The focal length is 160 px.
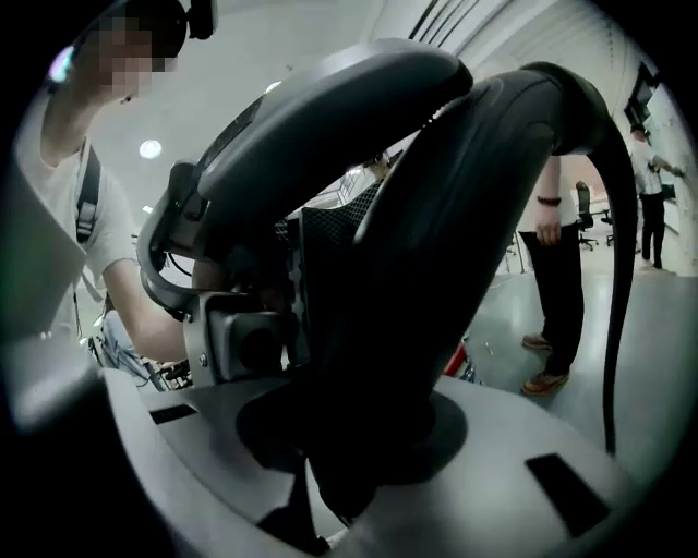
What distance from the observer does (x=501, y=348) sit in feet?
2.794

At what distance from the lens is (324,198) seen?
5.865 meters

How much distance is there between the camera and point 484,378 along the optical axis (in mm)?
727

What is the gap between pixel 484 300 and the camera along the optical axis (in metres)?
1.489

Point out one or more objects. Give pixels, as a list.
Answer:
- hose (480, 196)
